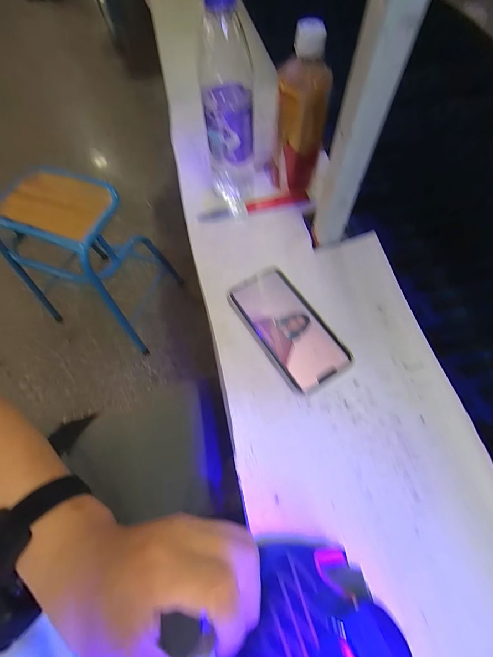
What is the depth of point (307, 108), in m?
0.377
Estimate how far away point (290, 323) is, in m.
0.372
